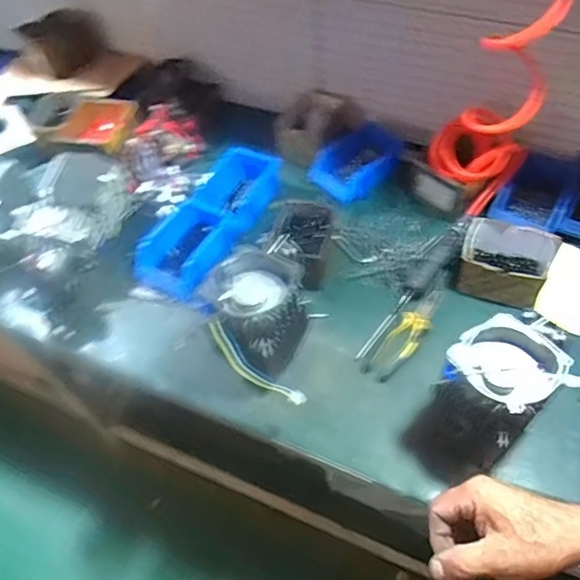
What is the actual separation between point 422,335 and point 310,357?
0.198m

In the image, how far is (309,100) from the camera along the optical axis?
1156 millimetres

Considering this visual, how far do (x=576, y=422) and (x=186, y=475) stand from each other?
1.044 meters

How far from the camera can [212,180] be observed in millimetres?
1116

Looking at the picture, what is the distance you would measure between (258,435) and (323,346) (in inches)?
7.19

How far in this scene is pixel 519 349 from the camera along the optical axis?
0.665 metres

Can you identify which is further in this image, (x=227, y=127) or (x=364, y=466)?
(x=227, y=127)

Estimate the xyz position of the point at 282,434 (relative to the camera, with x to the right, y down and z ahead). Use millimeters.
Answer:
(-10, 228, 814)

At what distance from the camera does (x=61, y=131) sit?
1.171 meters

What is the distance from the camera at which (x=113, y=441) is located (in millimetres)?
1477

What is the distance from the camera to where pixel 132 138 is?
3.790 ft

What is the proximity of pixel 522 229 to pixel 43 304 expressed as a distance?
0.899 m

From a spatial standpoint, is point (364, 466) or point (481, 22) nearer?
point (364, 466)

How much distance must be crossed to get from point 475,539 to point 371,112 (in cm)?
96.8

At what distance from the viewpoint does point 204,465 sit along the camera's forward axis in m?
1.415

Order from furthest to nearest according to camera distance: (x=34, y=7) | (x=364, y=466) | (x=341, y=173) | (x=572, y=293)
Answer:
(x=34, y=7) → (x=341, y=173) → (x=572, y=293) → (x=364, y=466)

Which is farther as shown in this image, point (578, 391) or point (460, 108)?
point (460, 108)

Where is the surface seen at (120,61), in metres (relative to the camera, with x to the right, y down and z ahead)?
(-0.417, -0.567, 1.281)

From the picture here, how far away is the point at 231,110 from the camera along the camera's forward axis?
130.3cm

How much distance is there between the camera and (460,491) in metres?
0.452

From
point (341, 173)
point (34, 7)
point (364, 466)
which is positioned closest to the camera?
point (364, 466)

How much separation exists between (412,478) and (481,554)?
0.348 meters

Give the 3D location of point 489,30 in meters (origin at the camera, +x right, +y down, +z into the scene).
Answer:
(0.383, -0.495, 0.944)
